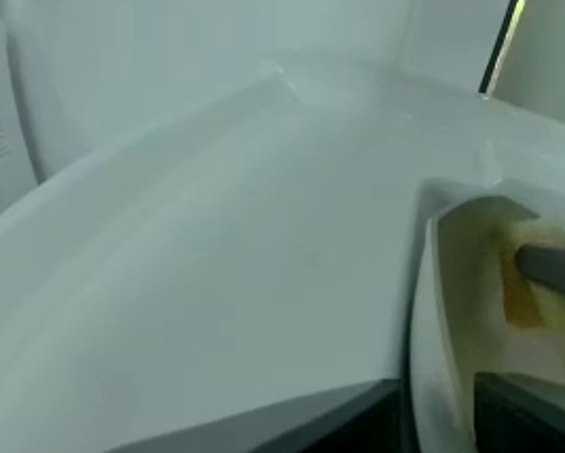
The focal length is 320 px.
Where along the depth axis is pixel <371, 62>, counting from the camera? Approximately 34.1 cm.
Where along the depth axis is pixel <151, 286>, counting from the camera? Approximately 17.3 cm.
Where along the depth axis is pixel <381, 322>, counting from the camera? Approximately 15.2 cm.
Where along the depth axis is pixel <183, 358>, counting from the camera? Approximately 14.5 cm.
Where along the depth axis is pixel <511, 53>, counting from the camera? Approximately 36.1 cm.
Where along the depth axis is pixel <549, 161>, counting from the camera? Approximately 26.3 cm.
